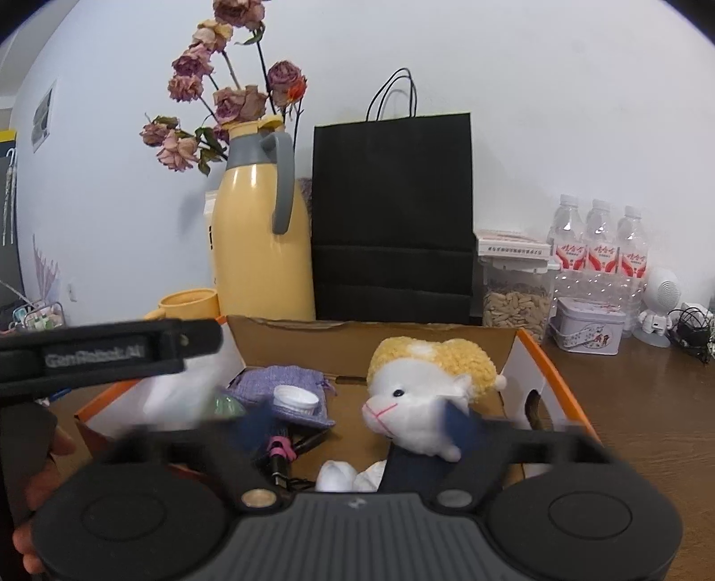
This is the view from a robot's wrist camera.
Depth check: which is nearer the camera, the spot at pixel column 454, row 349 or the spot at pixel column 422, row 259?
Answer:
The spot at pixel column 454, row 349.
What is the depth value of the spot at pixel column 325, row 505 (centimetres)? No need to be exact.
Answer:
5cm.
So how far away from us is the spot at pixel column 271, row 288 in this picture (centimetres)? No need to be exact.
Answer:
41cm.
